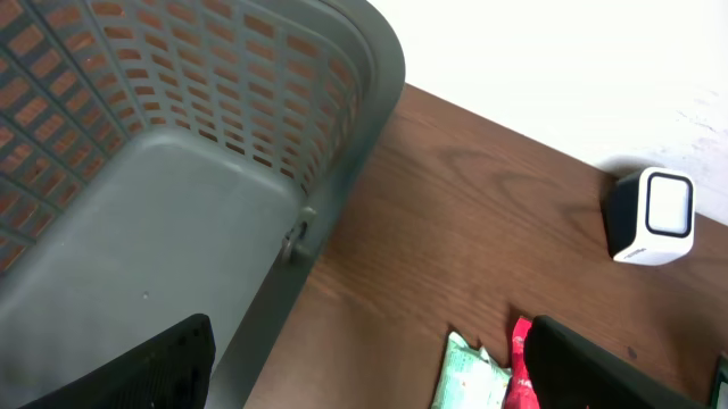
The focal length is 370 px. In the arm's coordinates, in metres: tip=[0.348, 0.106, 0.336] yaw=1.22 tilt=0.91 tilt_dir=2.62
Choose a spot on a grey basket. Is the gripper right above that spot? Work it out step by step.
Grey basket: at (196, 109)
Going straight down, the gripper lands at: (298, 365)
Offset right in the image ≈ -0.141 m
Offset up in the image ≈ 0.266 m
Image right, in the arm's axes = (cos(yaw), sin(yaw)) = (cos(1.22), sin(1.22)) = (0.344, 0.939)
Image up, in the arm's axes = (-sin(yaw), cos(yaw)) = (-0.939, 0.344)
Move = offset right × image right + offset up × image up = -0.141 × (0.344, 0.939) + 0.266 × (-0.939, 0.344) = (-0.298, -0.041) m
Target = tip + move = (0.348, 0.106) + (-0.298, -0.041) = (0.050, 0.065) m
Length of the move = √((-0.298)² + (-0.041)²) = 0.301 m
Lined up (within 0.02 m)? 0.301 ≥ 0.02, so no
